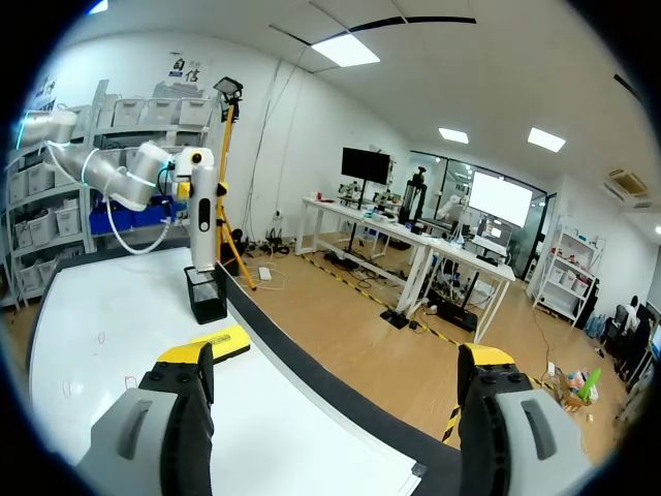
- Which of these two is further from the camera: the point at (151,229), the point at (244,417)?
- the point at (151,229)
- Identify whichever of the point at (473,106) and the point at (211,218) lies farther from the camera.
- the point at (473,106)
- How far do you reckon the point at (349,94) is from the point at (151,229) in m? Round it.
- 3.7 m
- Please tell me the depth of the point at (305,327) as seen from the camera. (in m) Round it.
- 1.6 m
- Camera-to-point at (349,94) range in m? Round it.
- 3.2 m
